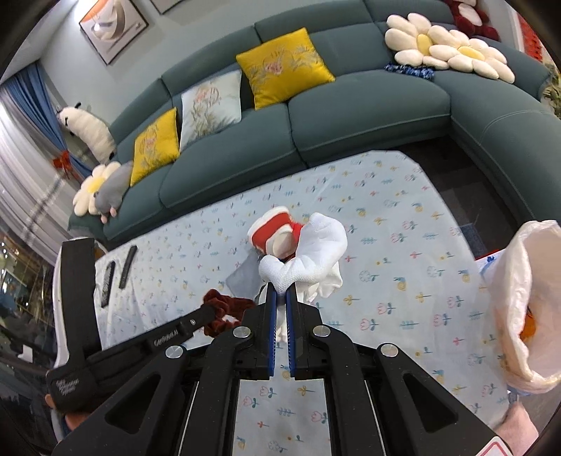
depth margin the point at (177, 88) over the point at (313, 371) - 1029 mm
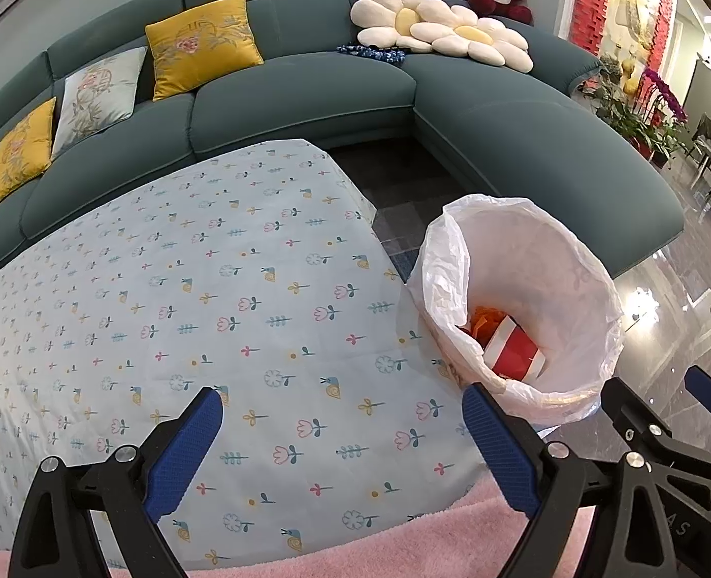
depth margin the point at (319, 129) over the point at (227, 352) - 558 mm
